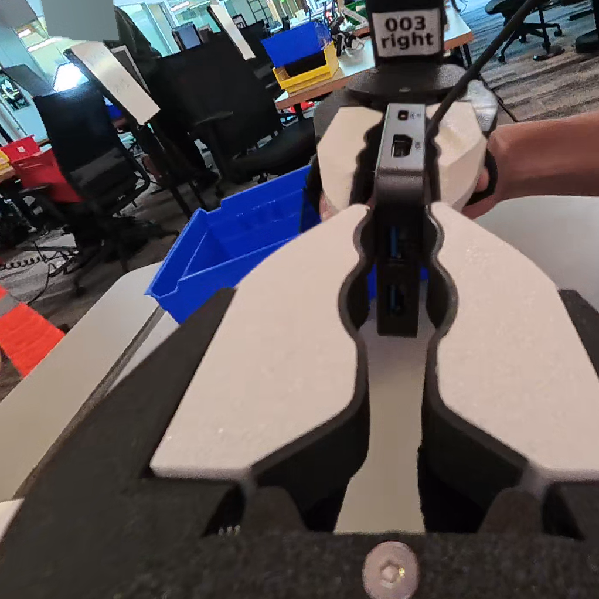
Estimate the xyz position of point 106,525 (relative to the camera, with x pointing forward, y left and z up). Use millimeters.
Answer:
(66, 22, -26)

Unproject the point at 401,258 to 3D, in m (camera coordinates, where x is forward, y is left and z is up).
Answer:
(0.126, -0.029, 0.012)

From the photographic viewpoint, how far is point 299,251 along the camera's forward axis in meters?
0.11

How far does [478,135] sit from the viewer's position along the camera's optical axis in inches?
7.86

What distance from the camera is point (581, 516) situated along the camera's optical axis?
55 millimetres

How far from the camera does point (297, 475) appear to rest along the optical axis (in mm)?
72

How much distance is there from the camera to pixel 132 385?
8.4cm

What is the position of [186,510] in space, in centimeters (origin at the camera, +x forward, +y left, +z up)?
(6.6, 1.3, -2.5)

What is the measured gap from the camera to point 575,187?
337 millimetres

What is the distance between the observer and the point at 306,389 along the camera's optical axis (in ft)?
0.25

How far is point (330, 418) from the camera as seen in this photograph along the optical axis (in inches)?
2.85

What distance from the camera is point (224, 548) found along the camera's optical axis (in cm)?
5.7
